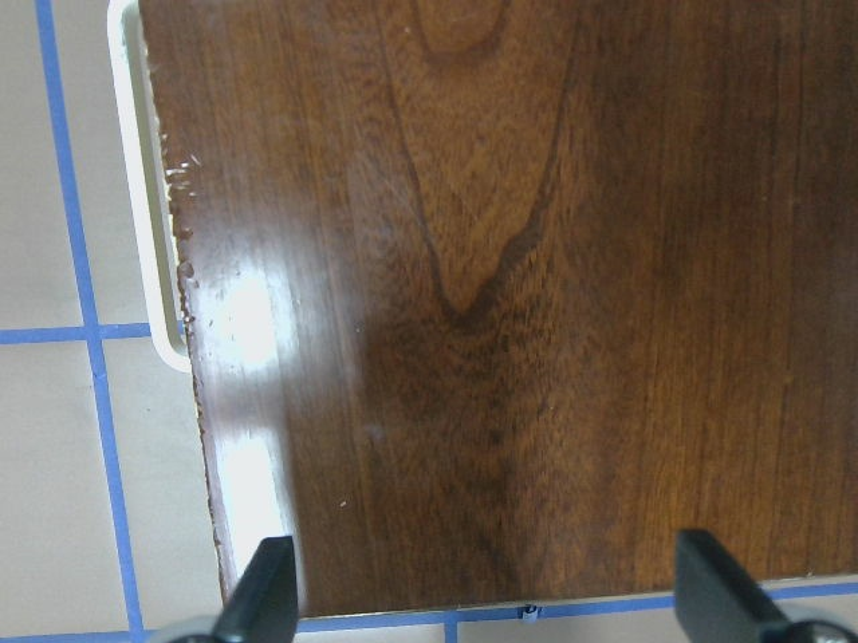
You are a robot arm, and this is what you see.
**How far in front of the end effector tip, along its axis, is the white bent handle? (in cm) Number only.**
12.2

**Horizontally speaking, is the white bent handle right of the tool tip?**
No

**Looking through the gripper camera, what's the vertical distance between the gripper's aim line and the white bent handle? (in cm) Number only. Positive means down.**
-11.1

